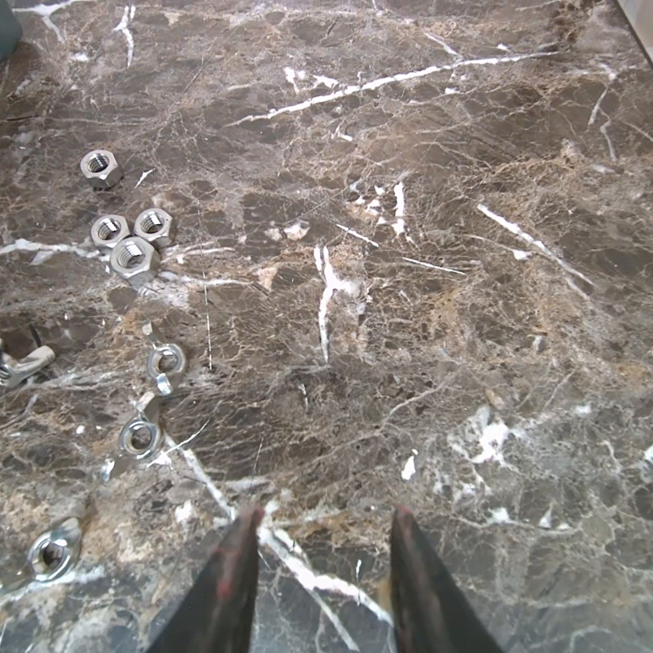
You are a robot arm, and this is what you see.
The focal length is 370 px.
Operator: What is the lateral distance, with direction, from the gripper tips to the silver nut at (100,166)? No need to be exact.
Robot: Left by 6 in.
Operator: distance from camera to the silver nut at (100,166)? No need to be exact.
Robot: 10 in.
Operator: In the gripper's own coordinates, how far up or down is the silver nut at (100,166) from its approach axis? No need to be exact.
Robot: Up by 3 in.
